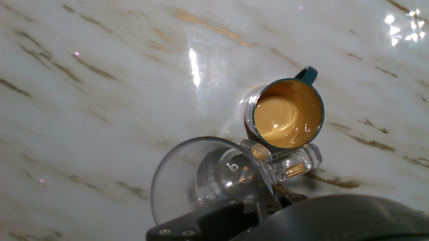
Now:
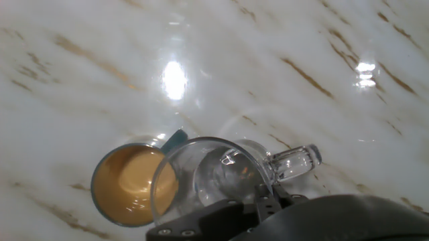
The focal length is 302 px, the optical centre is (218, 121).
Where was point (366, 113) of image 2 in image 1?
out of view
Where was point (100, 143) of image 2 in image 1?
[226, 98]
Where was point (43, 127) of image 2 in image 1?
[177, 91]
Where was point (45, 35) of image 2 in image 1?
[165, 11]
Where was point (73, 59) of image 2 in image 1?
[191, 27]
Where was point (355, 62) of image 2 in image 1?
out of view
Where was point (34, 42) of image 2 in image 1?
[157, 18]
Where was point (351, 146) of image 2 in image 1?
out of view
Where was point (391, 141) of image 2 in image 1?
out of view
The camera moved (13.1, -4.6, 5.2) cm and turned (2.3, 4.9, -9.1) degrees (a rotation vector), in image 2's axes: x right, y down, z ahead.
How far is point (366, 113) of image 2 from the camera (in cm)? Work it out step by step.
Match in image 1: out of view, so can't triangulate
Depth ≈ 43.5 cm
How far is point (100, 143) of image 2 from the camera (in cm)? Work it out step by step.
Match in image 1: (226, 98)
Lens distortion: small
With the camera's turn undone = (226, 98) rotated by (-2.3, -4.9, 9.1) degrees = (203, 110)
Shift in x = 203 − 100 = 103 px
Pixels from centre = 203 − 218 = -15 px
Depth = (focal length × move right − pixels from centre × move ahead) ÷ shift = (302 × 13.1 − (-15) × 5.2) ÷ 103 = (3956.2 − (-78)) ÷ 103 = 4034.2 ÷ 103 = 39.2 cm
